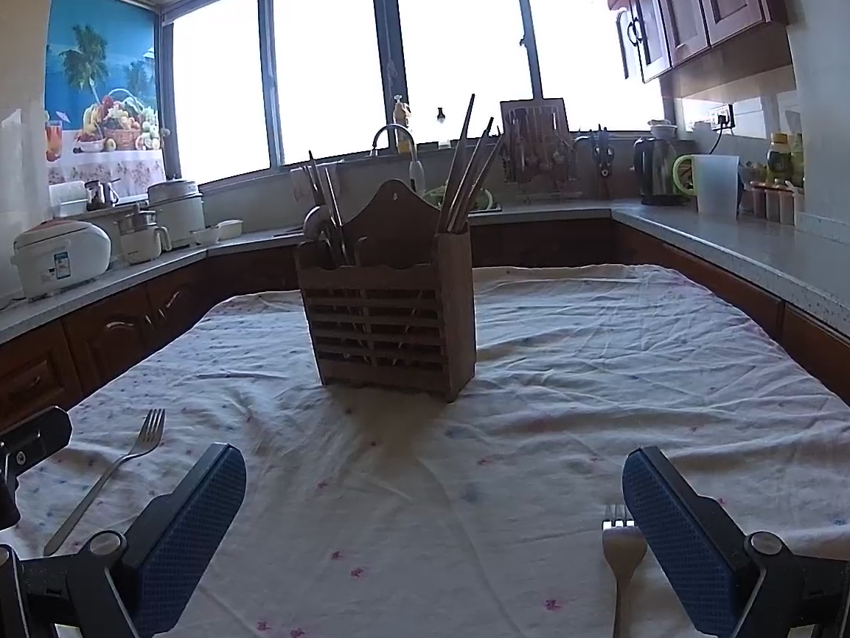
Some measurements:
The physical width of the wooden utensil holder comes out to 15.5 centimetres.
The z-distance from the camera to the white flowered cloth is 18.7 centimetres.
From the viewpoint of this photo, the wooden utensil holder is 37.7 centimetres away.
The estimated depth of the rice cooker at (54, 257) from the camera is 100.5 centimetres.
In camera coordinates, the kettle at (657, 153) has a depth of 127.4 centimetres.
